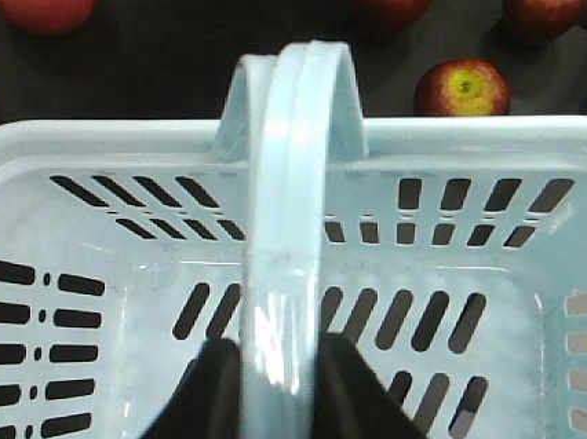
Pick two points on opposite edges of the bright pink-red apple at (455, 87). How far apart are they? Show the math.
Real size: about 6.9 cm
Edges: (416, 87), (509, 87)
Size in the image = 509 - 416 = 93 px
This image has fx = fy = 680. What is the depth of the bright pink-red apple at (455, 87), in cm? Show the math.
Depth = focal length * real size / size in the image = 680 * 6.9 / 93 = 50.5 cm
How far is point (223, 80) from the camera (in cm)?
61.3
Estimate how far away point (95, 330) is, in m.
0.333
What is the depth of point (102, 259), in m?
0.332
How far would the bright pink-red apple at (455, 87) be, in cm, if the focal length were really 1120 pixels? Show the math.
Depth = focal length * real size / size in the image = 1120 * 6.9 / 93 = 83.1 cm
